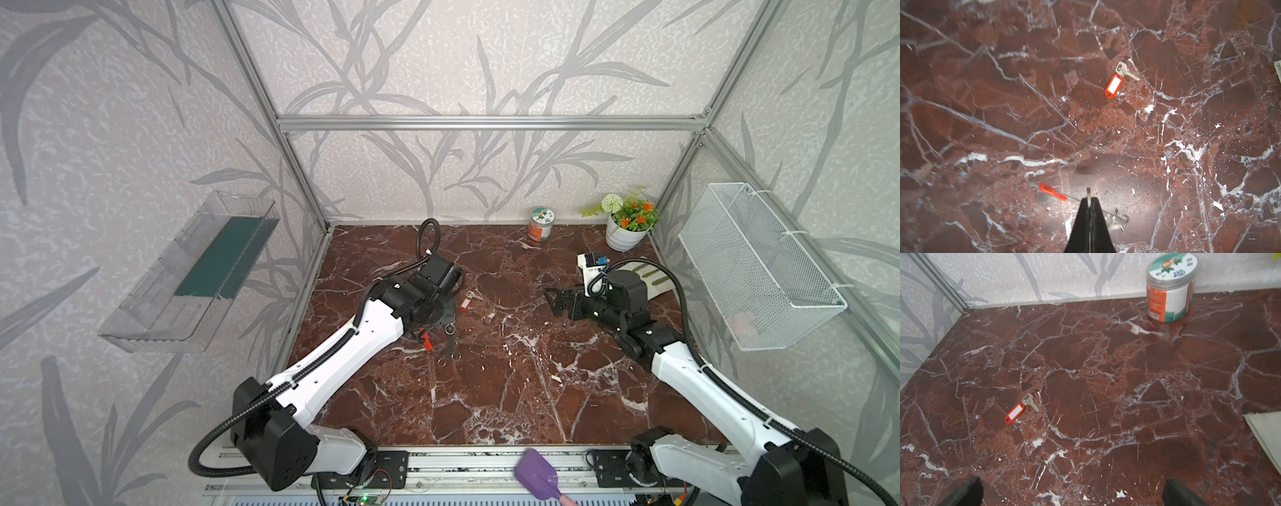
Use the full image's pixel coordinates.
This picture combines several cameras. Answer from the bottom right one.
**What planar move lines the claw up with the jar at (1171, 289), no forward motion?
(A) right: 0.18m, then up: 0.08m
(B) left: 0.18m, then up: 0.08m
(C) left: 0.18m, then down: 0.08m
(D) right: 0.18m, then down: 0.08m**
A

**How far is the jar at (1171, 289) beyond where the jaws currently end, along the gripper axis?
(A) 0.08m
(B) 0.29m
(C) 0.16m**
B

